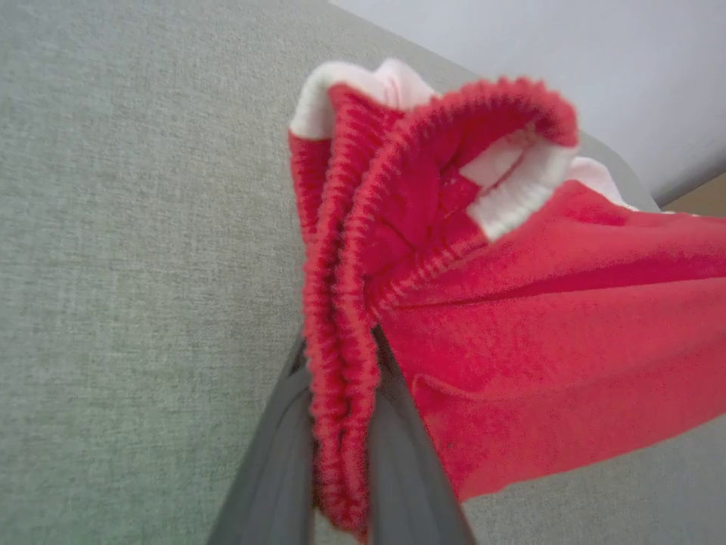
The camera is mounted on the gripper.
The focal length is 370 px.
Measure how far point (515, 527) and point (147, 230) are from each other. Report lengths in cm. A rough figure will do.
About 20 centimeters.

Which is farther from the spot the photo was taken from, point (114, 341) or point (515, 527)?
Point (515, 527).

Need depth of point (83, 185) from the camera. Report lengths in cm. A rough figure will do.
About 13 centimeters.

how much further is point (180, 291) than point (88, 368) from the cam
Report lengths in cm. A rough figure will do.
About 2 centimeters.

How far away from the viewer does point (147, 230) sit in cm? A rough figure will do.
About 13 centimeters.

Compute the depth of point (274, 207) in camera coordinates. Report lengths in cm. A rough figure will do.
About 16 centimeters.

